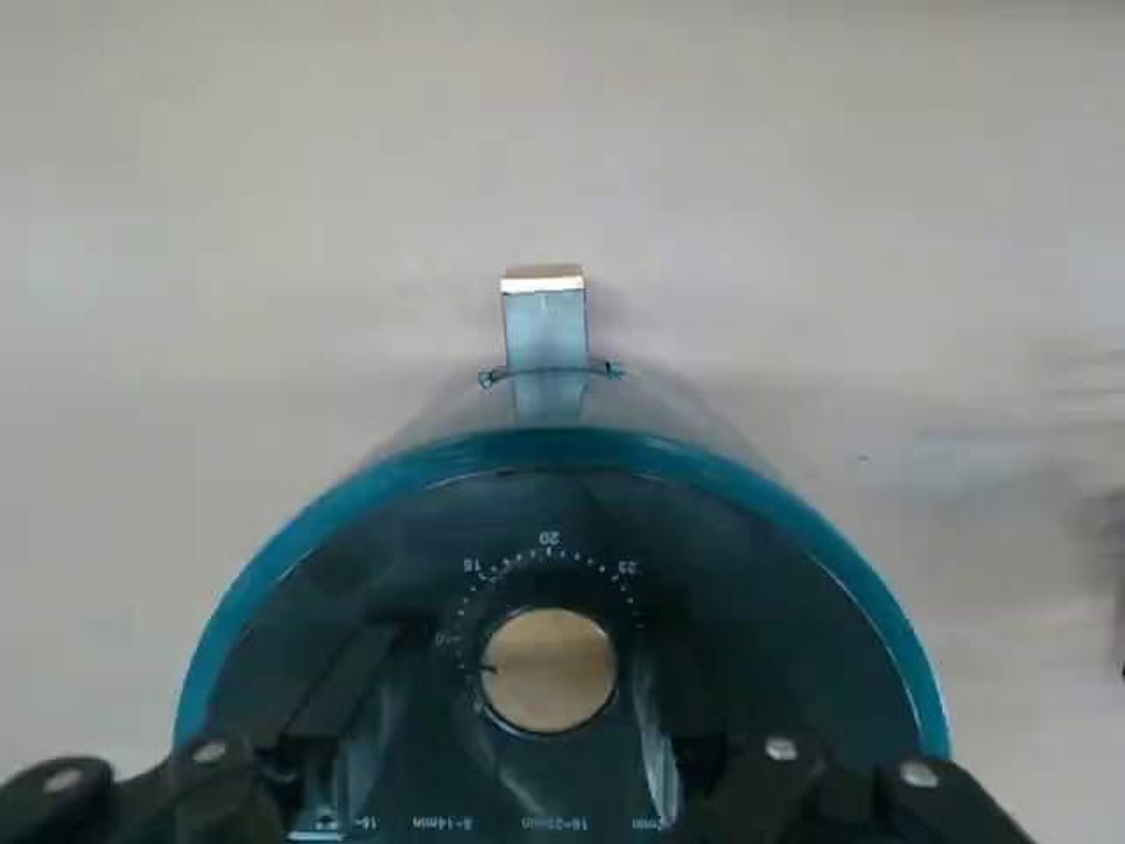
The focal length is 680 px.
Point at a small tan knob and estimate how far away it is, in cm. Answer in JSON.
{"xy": [549, 672], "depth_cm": 15.1}
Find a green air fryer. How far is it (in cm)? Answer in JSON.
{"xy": [565, 584], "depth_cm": 16.2}
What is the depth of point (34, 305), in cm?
42.2
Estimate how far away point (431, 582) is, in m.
0.169
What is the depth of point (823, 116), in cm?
39.5
